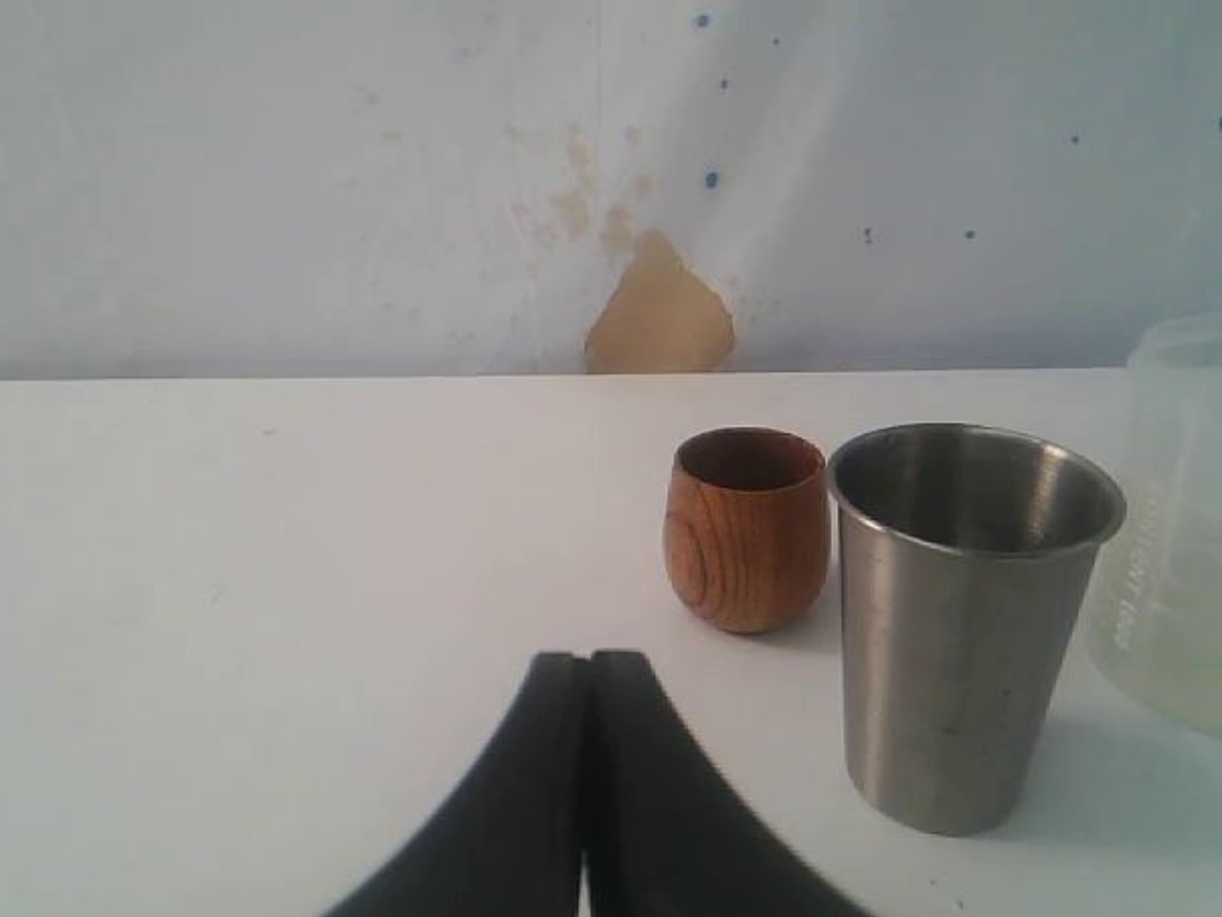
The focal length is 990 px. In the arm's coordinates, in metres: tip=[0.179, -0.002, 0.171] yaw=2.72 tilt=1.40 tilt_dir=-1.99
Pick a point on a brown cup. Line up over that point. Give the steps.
Brown cup: at (747, 527)
Going straight down, the gripper lands: below the picture
Error right in the picture ≈ 0.066 m
Error up in the picture ≈ 0.246 m
Picture right, in the arm's axes = (cos(yaw), sin(yaw)) = (cos(2.72), sin(2.72)) = (-0.912, 0.409)
Picture up, in the arm's axes = (-sin(yaw), cos(yaw)) = (-0.409, -0.912)
Move = error right × picture right + error up × picture up = 0.066 × (-0.912, 0.409) + 0.246 × (-0.409, -0.912) = (-0.161, -0.197) m
New position = tip + move = (0.179, -0.002) + (-0.161, -0.197) = (0.018, -0.199) m
Distance to move = √((-0.161)² + (-0.197)²) = 0.254 m
Lined up before moving (within 0.02 m)? 0.254 ≥ 0.02, so no
